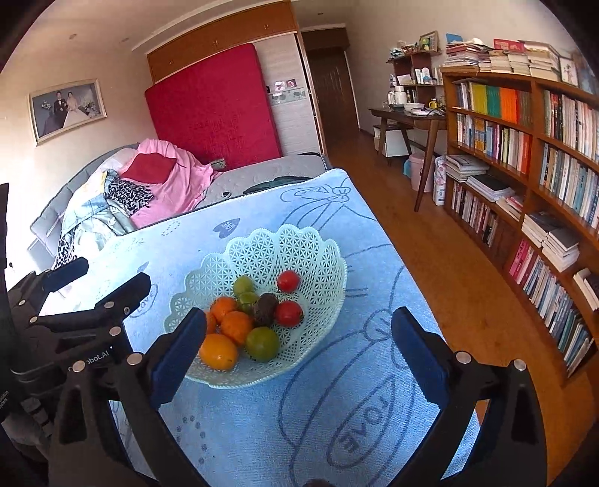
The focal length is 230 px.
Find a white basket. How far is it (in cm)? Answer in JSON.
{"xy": [261, 256], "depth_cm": 32.3}
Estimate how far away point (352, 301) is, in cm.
26.0
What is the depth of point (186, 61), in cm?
236.3
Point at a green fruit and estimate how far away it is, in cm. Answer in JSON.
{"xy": [262, 344], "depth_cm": 20.4}
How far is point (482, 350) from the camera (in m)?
0.693
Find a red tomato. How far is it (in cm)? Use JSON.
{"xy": [288, 313], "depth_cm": 23.0}
